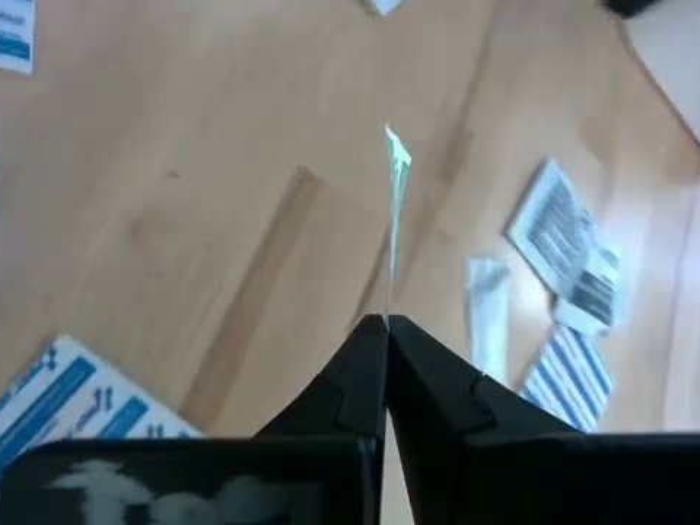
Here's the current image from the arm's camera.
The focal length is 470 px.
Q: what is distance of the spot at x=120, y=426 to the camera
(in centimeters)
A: 12.8 centimeters
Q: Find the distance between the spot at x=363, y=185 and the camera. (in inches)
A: 7.0 inches
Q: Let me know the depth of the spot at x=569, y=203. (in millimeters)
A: 245 millimeters
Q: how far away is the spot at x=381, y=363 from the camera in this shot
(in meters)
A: 0.080 meters
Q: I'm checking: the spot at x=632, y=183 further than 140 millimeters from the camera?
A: yes
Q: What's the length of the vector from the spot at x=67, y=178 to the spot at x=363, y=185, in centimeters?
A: 9.6 centimeters
